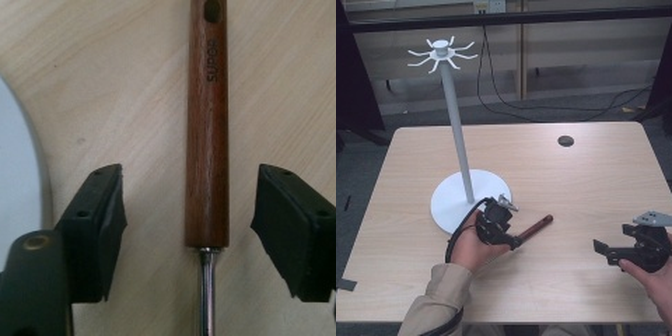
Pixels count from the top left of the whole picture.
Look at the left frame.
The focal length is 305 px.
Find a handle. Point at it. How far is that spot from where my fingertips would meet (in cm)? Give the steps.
Where the fingertips would meet: at (187, 188), depth ≈ 11.4 cm
Handle: at (207, 140), depth ≈ 12.3 cm
Forward = object depth - fingertip depth = 12.3 - 11.4 = 0.9 cm
Right of the fingertips ≈ 0.9 cm
Down from the fingertips ≈ -1.9 cm
Total distance = sqrt(forward^2 + right^2 + down^2) = sqrt(0.9^2 + 0.9^2 + (-1.9)^2) = 2.3 cm
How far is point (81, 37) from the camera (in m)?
0.15
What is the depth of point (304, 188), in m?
0.08
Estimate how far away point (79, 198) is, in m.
0.08
